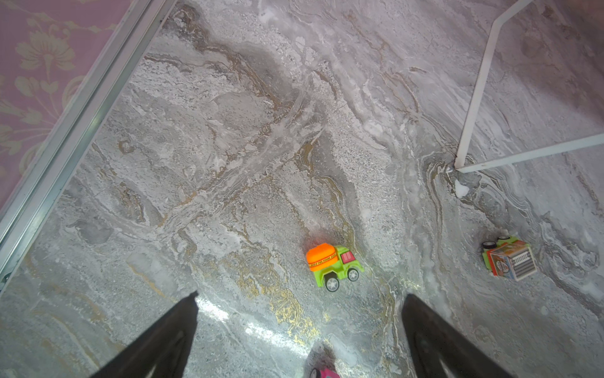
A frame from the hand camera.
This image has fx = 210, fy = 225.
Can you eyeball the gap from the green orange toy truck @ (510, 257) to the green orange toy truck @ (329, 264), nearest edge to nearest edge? 0.151 m
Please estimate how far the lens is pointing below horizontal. 80°
